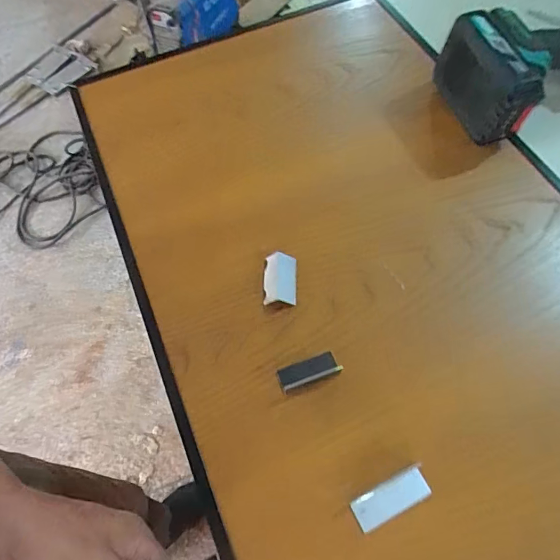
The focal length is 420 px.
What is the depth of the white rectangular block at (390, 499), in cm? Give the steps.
Opposite edges: (355, 519), (425, 478)
Real size: about 5.4 cm
Size in the image = sqrt((425 - 355)^2 + (519 - 478)^2) = 81 px
Distance from the camera = focal length * real size / size in the image = 420 * 5.4 / 81 = 28.0 cm
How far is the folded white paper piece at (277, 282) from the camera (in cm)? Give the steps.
Opposite edges: (280, 252), (280, 303)
Real size: about 4.4 cm
Size in the image = 303 - 252 = 51 px
Distance from the camera = focal length * real size / size in the image = 420 * 4.4 / 51 = 36.2 cm
